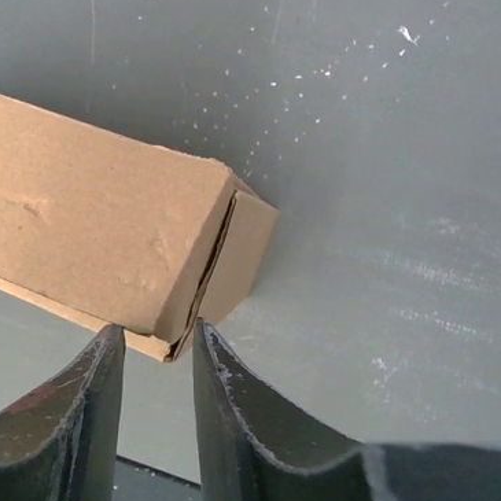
lateral correction for the cardboard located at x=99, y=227	Left
end effector to the cardboard axial	3.8 centimetres
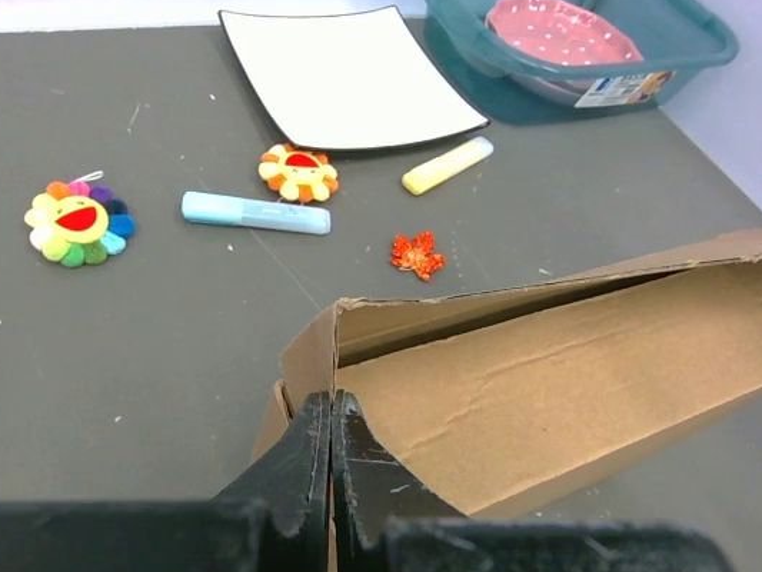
lateral correction for the box located at x=519, y=395	Right
end effector to the box located at x=519, y=395 axial	3.0 centimetres
